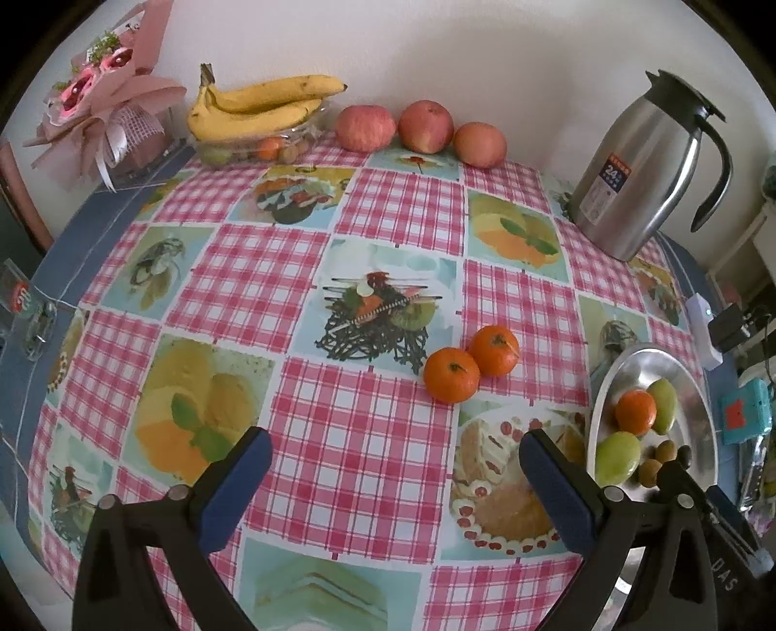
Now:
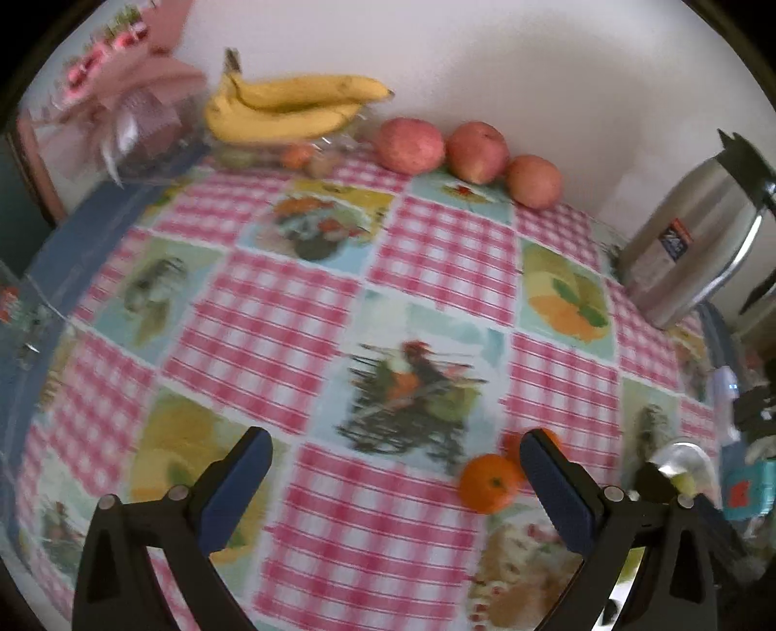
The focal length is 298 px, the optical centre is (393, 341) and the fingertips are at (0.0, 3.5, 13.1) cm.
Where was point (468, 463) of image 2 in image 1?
[429, 357]
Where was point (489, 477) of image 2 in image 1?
[448, 363]
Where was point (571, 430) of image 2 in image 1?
[530, 337]
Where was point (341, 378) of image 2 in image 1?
[315, 305]
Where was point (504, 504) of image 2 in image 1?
[468, 388]
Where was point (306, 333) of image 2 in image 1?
[285, 275]
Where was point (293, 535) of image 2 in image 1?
[279, 440]
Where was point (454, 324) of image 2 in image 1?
[410, 257]
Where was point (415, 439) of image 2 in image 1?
[382, 345]
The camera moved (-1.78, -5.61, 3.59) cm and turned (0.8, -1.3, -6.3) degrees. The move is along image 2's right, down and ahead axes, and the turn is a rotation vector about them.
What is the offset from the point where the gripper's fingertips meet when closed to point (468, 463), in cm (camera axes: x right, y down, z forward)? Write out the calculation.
In image 1: (429, 357)
Lens distortion: too large to triangulate
Estimated depth ≈ 16.2 cm
Right of the camera ≈ 4.5 cm
Down from the camera ≈ 7.2 cm
Offset = (right, down, depth) − fingertips = (4.5, 7.2, 16.2) − (0.0, 3.5, 13.1) = (4.5, 3.7, 3.1) cm
Between the fingers? no
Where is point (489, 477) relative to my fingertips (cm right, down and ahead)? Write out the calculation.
In image 1: (448, 363)
Lens distortion: too large to triangulate
Estimated depth ≈ 14.8 cm
Right of the camera ≈ 5.4 cm
Down from the camera ≈ 7.6 cm
Offset = (right, down, depth) − fingertips = (5.4, 7.6, 14.8) − (0.0, 3.5, 13.1) = (5.4, 4.1, 1.7) cm
Between the fingers? no
